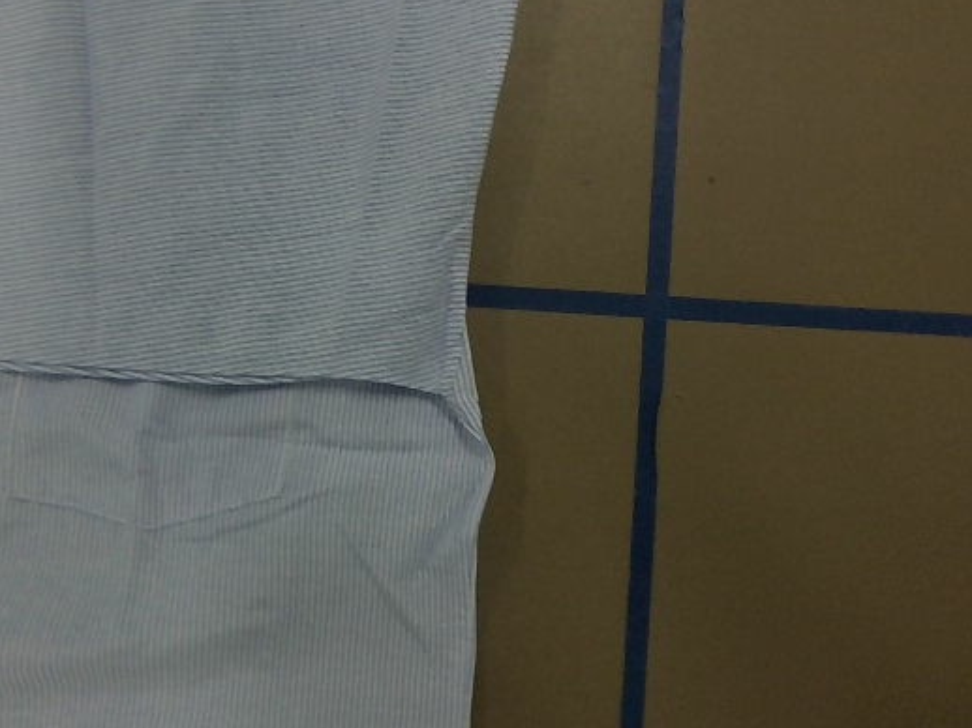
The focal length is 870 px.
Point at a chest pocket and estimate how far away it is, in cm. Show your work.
Pixel: (149, 456)
Edge pixels: (10, 449), (285, 461)
Apparent span = √((285 - 10)² + (461 - 449)²) = 275 px
Physical span ≈ 11.0 cm
Depth = focal length · physical span / apparent span = 870 · 11.0 / 275 = 34.8 cm
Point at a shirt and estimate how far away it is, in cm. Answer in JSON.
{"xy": [166, 106], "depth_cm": 35.8}
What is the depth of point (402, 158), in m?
0.357
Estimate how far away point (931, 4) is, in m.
0.382
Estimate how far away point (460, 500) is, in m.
0.352
